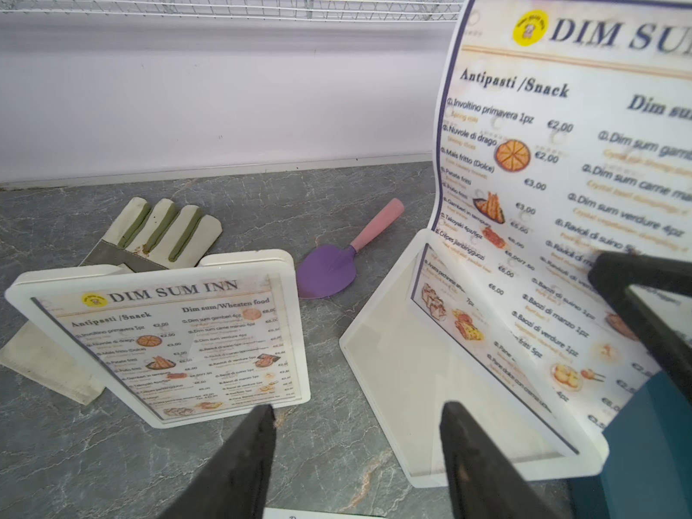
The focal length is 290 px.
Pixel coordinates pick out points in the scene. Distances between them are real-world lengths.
The spot at pixel (678, 65) to the spot at pixel (415, 387), how far?
25.3 centimeters
Camera distance of the spot at pixel (680, 361)?
10.1 centimeters
What's the as-the-crow-flies distance from the spot at pixel (261, 200) to the spot at pixel (545, 344)?
43.5 centimeters
